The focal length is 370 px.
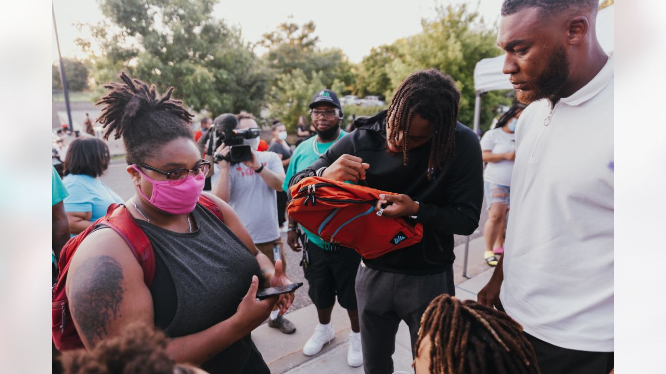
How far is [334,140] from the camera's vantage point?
3.14 metres

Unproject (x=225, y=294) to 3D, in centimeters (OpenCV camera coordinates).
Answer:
(-41, 41, 142)

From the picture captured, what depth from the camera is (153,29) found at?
56.6 feet

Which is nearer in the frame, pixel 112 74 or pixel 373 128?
pixel 373 128

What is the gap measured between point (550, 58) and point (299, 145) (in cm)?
223

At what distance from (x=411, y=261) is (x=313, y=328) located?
78.5 inches

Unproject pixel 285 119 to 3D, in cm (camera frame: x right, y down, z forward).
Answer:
(-243, -344, 1881)

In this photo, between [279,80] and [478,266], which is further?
[279,80]

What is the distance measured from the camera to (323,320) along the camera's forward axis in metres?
3.08

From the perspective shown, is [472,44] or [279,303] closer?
[279,303]

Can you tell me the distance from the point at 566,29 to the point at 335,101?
88.1 inches

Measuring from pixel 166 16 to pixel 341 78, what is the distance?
1814 centimetres

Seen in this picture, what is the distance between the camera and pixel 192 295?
1312 mm

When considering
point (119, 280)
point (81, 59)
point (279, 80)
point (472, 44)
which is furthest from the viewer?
point (279, 80)

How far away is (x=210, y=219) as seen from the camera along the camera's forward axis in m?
1.57

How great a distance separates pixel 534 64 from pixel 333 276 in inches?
82.4

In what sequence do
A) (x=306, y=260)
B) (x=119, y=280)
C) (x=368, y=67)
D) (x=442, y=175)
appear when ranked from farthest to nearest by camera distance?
(x=368, y=67), (x=306, y=260), (x=442, y=175), (x=119, y=280)

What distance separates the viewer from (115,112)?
1455mm

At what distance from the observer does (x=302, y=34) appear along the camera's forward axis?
38906 mm

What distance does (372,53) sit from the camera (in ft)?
104

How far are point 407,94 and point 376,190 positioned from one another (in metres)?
0.46

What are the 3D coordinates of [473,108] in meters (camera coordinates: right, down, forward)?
(6.14, -3.45, 16.12)

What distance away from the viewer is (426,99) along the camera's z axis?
63.8 inches
